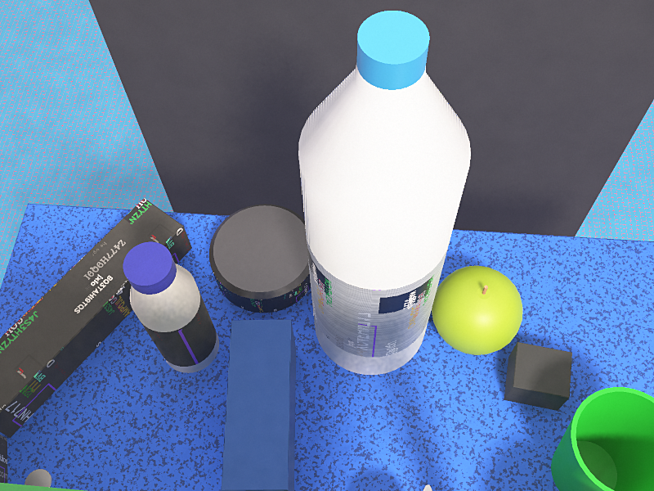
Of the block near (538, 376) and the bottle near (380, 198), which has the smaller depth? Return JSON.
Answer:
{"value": "bottle"}
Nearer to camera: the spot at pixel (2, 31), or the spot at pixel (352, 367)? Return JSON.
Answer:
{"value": "spot at pixel (352, 367)"}
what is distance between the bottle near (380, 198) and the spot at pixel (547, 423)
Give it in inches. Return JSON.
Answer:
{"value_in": 11.1}
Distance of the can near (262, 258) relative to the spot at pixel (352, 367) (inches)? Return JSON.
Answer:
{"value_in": 4.3}
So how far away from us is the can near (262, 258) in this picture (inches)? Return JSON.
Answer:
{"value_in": 22.3}
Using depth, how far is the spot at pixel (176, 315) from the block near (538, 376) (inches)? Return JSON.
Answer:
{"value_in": 10.1}
